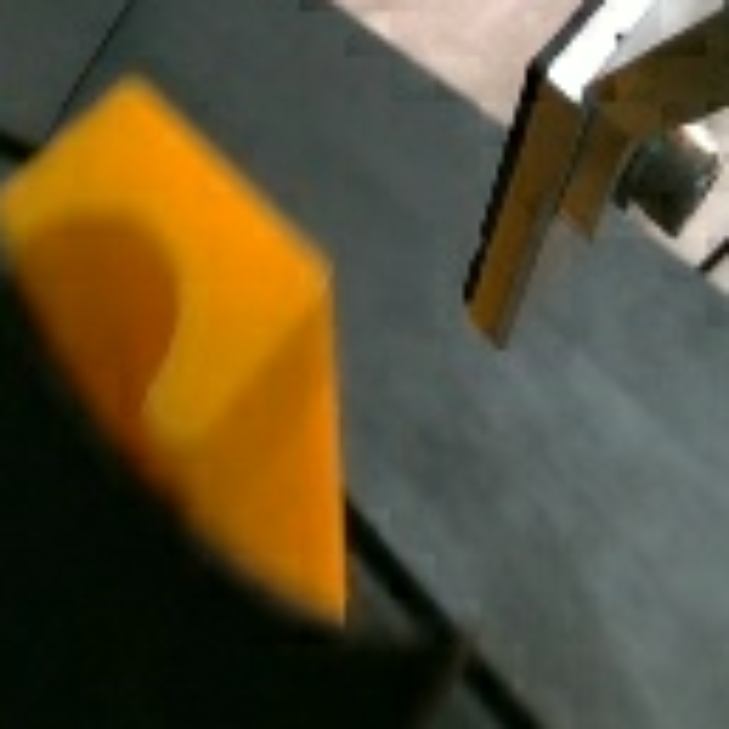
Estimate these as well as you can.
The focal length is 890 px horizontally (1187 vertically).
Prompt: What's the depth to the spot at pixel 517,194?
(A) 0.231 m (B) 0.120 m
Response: (B) 0.120 m

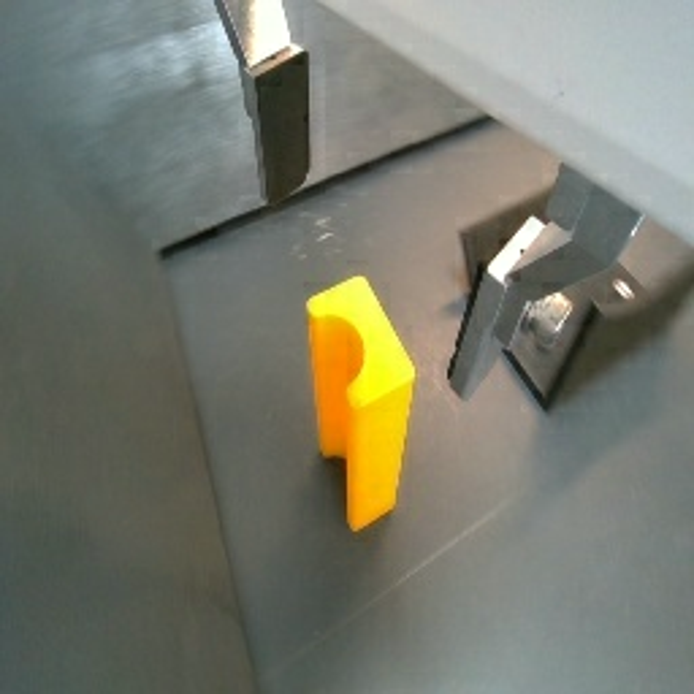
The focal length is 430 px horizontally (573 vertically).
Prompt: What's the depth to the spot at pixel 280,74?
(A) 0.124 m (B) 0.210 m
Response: (A) 0.124 m

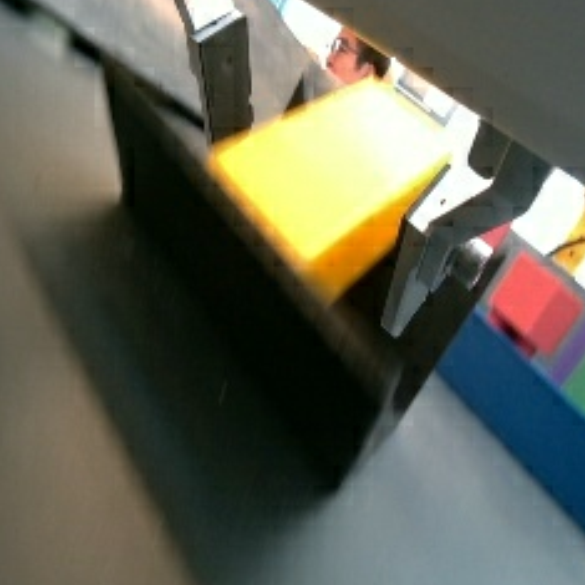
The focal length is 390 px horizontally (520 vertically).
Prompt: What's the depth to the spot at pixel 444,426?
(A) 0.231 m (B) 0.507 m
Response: (A) 0.231 m

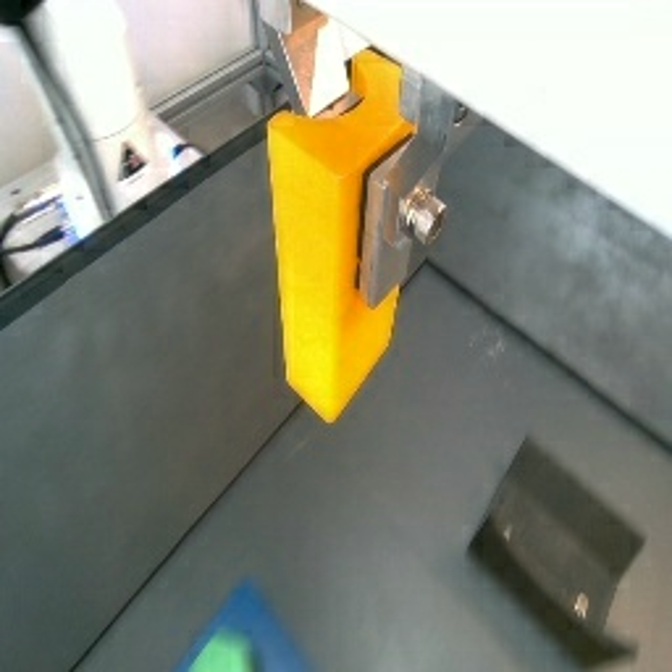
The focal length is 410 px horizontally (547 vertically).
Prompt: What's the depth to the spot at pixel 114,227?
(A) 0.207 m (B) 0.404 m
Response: (B) 0.404 m

